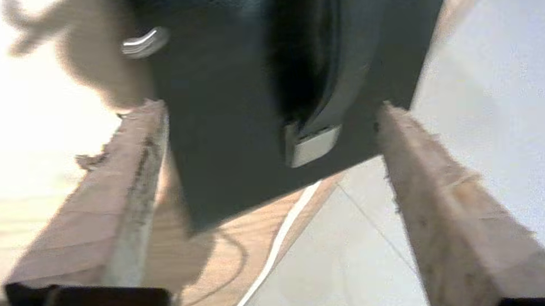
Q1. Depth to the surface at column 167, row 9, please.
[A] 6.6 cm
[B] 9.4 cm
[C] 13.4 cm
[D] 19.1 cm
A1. C

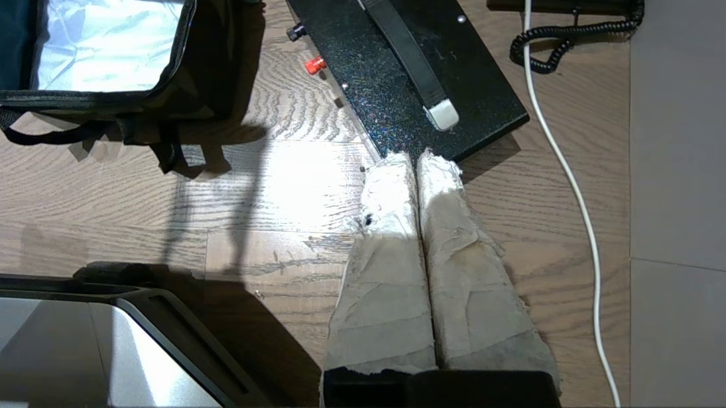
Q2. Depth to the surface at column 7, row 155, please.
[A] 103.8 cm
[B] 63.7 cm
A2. B

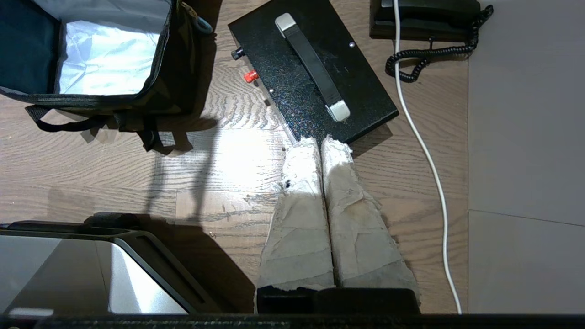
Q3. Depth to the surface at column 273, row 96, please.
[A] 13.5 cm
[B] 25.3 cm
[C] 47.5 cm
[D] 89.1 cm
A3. C

